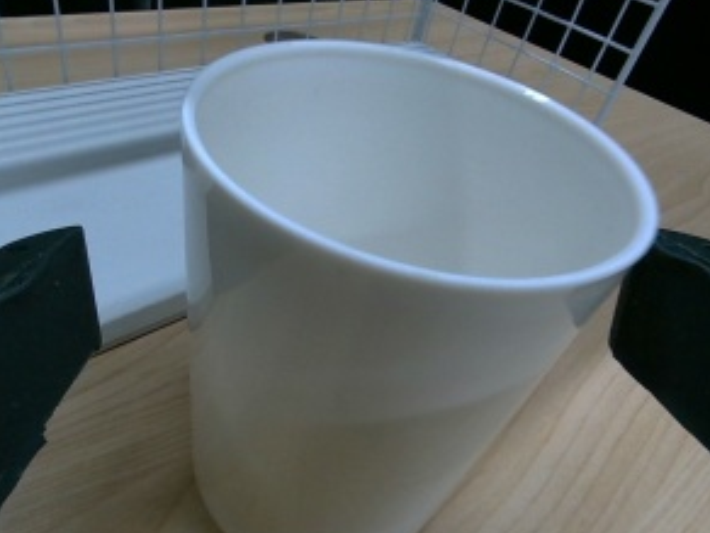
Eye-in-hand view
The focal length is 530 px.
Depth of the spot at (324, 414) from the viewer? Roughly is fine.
8 centimetres.
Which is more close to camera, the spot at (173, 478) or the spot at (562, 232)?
The spot at (562, 232).
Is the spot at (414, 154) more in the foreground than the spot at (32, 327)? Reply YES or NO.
NO.
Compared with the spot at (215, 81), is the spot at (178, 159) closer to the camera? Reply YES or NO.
NO.
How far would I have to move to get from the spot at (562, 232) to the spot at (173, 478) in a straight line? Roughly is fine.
11 centimetres.
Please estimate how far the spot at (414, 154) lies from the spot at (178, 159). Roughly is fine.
13 centimetres.
